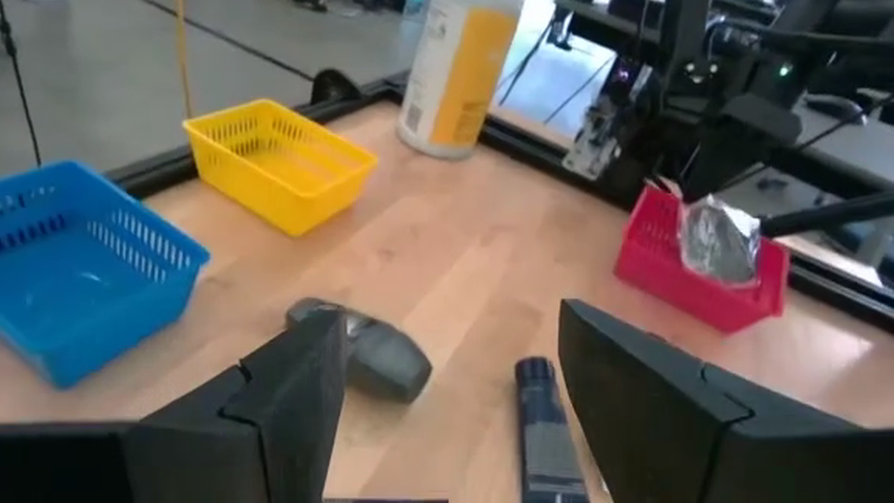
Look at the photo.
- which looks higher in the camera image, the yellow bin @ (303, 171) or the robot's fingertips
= the yellow bin @ (303, 171)
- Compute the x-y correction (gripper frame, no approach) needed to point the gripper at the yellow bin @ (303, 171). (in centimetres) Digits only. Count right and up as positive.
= [-11.7, -6.7]
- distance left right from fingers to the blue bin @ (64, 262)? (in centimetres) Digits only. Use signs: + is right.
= -25.7
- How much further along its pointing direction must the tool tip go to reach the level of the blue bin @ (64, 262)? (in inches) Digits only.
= 9.2
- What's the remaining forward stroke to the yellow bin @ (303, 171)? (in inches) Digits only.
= 16.7
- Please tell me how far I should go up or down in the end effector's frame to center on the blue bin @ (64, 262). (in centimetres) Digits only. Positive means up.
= -9.0
